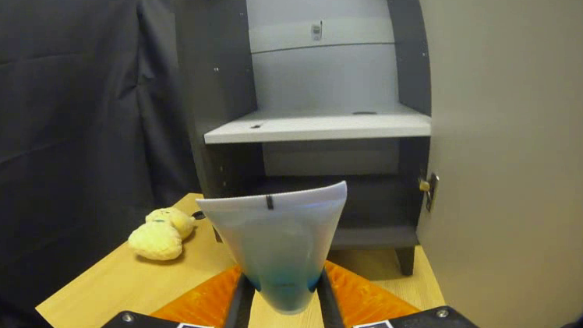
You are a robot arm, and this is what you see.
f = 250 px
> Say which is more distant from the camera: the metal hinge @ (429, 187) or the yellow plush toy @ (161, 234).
the yellow plush toy
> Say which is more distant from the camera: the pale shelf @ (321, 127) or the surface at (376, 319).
the pale shelf @ (321, 127)
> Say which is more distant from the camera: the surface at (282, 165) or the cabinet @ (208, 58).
the surface at (282, 165)
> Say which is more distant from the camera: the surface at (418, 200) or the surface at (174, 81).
the surface at (174, 81)
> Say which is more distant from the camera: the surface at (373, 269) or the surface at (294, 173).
the surface at (294, 173)
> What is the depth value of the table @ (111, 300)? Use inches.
approximately 13.2 inches
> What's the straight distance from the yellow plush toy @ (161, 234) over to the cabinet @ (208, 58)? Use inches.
approximately 17.3 inches
